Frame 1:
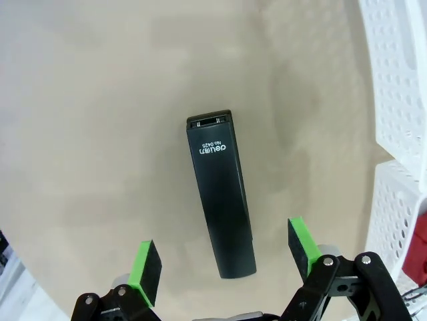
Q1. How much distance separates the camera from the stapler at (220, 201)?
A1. It's about 0.151 m away.

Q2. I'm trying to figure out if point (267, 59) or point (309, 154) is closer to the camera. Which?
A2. Point (267, 59) sits closer.

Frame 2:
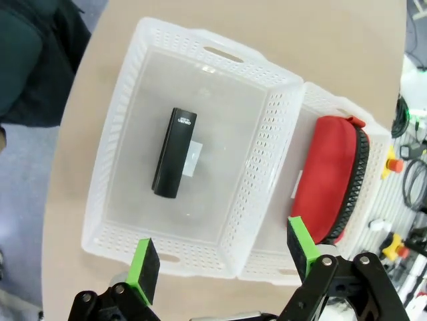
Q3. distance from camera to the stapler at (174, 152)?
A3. About 0.291 m.

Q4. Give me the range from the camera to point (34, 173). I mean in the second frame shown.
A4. It's 1.031 m away.

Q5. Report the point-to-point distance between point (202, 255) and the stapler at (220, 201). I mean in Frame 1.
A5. ~0.103 m

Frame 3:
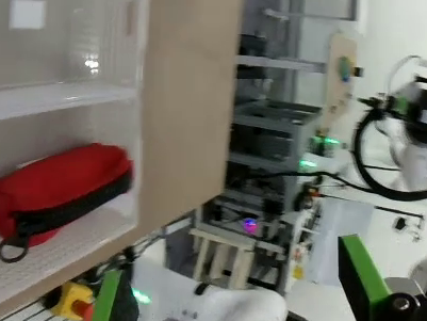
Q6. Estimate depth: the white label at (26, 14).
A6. Close to 0.416 m.

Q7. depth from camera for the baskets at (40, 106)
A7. Its depth is about 0.393 m.

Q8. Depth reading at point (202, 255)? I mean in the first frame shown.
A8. I'd say 0.227 m.

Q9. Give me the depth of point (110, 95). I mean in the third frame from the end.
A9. Around 0.168 m.

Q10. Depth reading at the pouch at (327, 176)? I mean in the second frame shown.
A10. The camera is 0.334 m from the pouch at (327, 176).

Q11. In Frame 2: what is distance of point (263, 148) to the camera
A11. About 0.331 m from the camera.

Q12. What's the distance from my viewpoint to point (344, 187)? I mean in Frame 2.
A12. That's 0.310 m.

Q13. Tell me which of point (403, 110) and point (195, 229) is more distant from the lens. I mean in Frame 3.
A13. Point (195, 229) is more distant.

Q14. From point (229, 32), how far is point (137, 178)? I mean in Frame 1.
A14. Straight line: 0.135 m.

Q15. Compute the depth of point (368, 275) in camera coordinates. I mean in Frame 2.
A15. 0.078 m, roughly.

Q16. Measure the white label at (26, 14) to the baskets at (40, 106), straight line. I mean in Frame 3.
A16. That's roughly 0.129 m.

